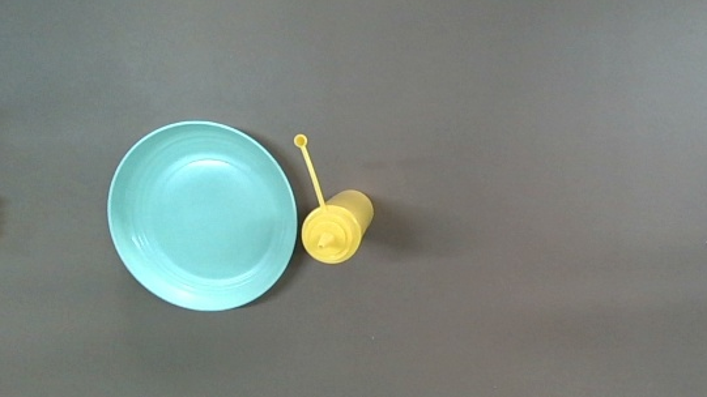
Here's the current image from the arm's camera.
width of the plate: 19.4 cm
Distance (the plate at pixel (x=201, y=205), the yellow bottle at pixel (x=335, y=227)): 22.3 cm
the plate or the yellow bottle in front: The yellow bottle
